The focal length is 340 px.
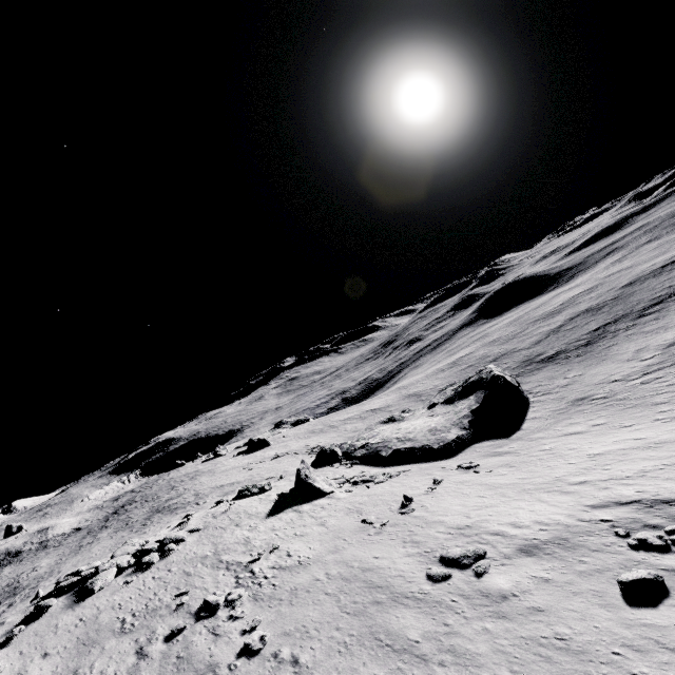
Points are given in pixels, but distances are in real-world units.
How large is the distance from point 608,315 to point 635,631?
6235 centimetres

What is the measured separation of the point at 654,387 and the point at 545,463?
1604 cm

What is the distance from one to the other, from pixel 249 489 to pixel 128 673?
18491mm

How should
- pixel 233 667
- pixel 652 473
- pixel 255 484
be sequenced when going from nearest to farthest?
pixel 233 667 < pixel 652 473 < pixel 255 484

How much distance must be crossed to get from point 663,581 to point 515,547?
5.03 metres

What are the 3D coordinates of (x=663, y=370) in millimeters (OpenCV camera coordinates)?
(31766, 3233, 32844)

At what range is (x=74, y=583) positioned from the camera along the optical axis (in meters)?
21.9

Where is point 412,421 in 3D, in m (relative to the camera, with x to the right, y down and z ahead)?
(10.75, 11.96, 48.12)

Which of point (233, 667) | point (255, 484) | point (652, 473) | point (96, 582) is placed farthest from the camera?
point (255, 484)

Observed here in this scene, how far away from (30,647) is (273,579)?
37.3 ft

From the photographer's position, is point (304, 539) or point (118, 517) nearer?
point (304, 539)

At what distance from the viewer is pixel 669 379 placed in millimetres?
30719

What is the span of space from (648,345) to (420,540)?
41.1m

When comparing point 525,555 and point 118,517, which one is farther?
point 118,517

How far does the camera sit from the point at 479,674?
9.87m

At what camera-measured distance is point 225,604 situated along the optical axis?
53.2 ft

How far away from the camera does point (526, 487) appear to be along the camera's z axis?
2091 centimetres

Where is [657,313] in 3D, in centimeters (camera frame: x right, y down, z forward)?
(4493, -333, 4738)

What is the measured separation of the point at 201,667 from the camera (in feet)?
42.1

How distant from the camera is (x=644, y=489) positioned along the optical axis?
16859mm

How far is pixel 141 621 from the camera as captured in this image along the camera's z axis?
16109mm

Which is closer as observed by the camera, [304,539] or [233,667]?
[233,667]

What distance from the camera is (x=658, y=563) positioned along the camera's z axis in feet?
40.2
